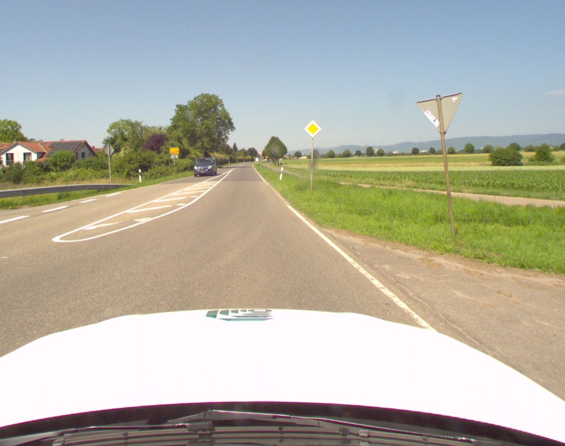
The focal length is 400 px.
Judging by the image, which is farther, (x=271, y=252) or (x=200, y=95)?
(x=200, y=95)

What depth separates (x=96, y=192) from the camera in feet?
67.3

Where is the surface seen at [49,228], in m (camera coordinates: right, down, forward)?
(-5.87, 0.17, 9.65)

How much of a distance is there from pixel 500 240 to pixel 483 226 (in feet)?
7.82

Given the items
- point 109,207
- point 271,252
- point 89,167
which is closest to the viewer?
point 271,252

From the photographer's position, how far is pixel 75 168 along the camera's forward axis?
53.8 meters

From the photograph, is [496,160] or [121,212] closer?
[121,212]

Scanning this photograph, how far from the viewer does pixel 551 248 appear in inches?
305

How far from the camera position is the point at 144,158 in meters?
45.0

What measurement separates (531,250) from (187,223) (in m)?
6.71

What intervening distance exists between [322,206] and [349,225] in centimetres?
286

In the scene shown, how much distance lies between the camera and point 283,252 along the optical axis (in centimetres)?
670

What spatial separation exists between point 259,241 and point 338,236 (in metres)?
1.62

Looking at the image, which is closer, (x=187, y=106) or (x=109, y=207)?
(x=109, y=207)

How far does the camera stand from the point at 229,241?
751 cm

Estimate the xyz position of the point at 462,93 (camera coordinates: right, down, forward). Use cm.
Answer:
(335, -244, 785)

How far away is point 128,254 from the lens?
21.3ft

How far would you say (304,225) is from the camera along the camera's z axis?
9188mm

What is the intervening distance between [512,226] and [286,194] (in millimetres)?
8165

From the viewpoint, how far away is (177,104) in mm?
74857

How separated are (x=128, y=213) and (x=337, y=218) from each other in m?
6.20

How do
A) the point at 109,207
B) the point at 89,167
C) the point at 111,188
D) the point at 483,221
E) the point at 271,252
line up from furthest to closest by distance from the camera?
the point at 89,167 → the point at 111,188 → the point at 109,207 → the point at 483,221 → the point at 271,252

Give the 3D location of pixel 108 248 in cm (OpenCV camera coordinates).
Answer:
(-308, 45, 692)
